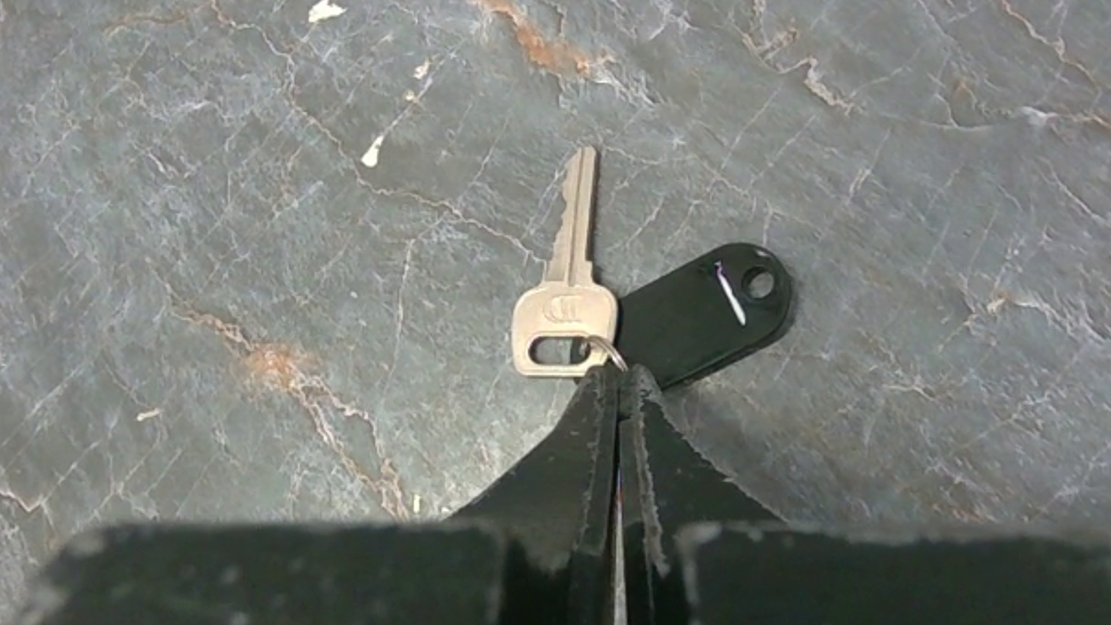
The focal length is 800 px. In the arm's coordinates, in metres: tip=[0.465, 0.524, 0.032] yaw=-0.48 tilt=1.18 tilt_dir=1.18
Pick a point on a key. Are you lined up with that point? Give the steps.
Key: pixel (569, 307)
Where the gripper would land if lowered vertically: (636, 393)
Offset right in the image ≈ -0.015 m
Offset up in the image ≈ 0.019 m
Image right, in the arm's axes = (cos(yaw), sin(yaw)) = (cos(-0.48), sin(-0.48)) = (0.887, -0.462)
Image up, in the arm's axes = (-sin(yaw), cos(yaw)) = (0.462, 0.887)
Move = offset right × image right + offset up × image up = -0.015 × (0.887, -0.462) + 0.019 × (0.462, 0.887) = (-0.005, 0.024) m
Target = tip + move = (0.465, 0.524) + (-0.005, 0.024) = (0.460, 0.548) m
Length of the move = √((-0.005)² + 0.024²) = 0.025 m
Lined up (within 0.02 m)? 0.025 ≥ 0.02, so no
